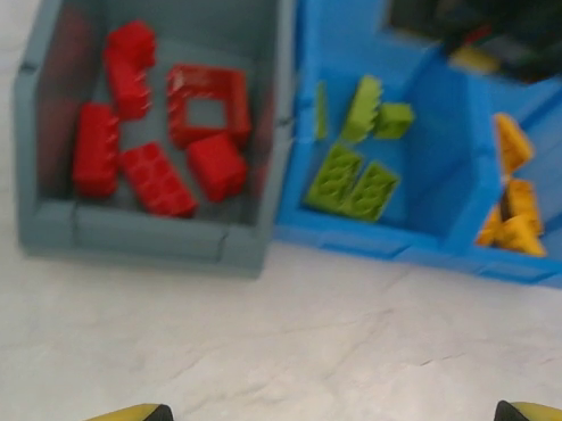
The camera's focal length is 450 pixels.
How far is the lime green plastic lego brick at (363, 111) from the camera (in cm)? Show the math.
Physical size ≈ 6.9 cm
Edges: (354, 141), (375, 77)
Apparent size = √((375 - 354)² + (141 - 77)²) = 67 px
Distance from the camera = focal length × physical size / apparent size = 450 × 6.9 / 67 = 46.3 cm
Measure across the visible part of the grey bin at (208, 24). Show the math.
Physical size ≈ 15.2 cm
Edges: (15, 123), (290, 130)
Apparent size = √((290 - 15)² + (130 - 123)²) = 275 px
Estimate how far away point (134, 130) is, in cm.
37.0
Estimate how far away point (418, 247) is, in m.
0.36
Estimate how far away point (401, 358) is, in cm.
38.2
